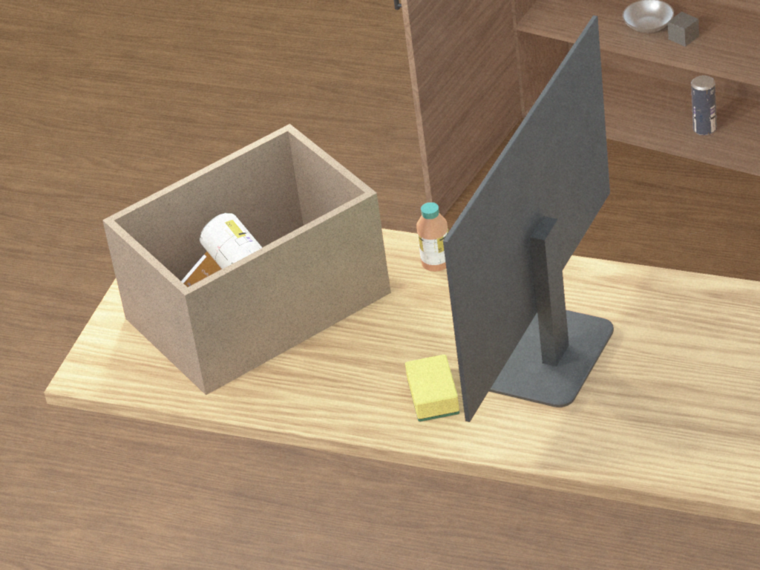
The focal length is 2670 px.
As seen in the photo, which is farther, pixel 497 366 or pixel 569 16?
pixel 569 16

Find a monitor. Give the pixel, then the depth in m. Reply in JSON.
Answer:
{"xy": [533, 246], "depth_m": 4.208}

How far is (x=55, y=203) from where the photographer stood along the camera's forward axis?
607.2 centimetres

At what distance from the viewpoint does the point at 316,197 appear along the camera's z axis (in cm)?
460.9

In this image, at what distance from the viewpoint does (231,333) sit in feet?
14.376

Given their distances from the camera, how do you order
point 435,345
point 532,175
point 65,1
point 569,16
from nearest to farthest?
point 532,175, point 435,345, point 569,16, point 65,1

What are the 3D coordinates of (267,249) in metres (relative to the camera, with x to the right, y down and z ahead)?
(-0.183, -0.059, 4.342)

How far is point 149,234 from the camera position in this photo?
4.508m

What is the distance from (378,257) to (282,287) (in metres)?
0.194

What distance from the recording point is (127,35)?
257.90 inches

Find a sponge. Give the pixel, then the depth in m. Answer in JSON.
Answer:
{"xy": [432, 388], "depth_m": 4.309}

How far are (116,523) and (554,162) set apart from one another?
4.806 ft

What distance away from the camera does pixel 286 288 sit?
4.406 metres

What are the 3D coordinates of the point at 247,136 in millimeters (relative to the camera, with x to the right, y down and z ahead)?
(-307, -343, 6183)

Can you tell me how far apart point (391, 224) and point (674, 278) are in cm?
145.5

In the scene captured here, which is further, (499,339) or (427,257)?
(427,257)

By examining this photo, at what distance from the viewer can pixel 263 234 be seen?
4.667m

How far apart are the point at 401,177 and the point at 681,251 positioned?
2.268 ft

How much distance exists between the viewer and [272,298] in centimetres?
439.9
